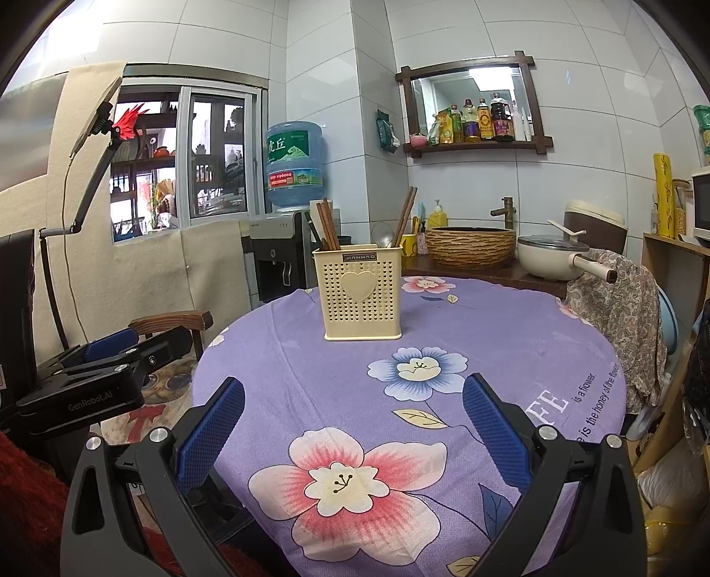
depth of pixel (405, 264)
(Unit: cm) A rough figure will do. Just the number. 111
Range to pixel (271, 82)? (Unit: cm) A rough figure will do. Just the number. 114
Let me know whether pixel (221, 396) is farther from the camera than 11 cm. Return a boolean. false
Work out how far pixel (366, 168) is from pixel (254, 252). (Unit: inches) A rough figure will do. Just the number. 25
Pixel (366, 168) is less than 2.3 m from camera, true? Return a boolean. true
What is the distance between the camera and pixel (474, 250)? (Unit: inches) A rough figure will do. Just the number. 35
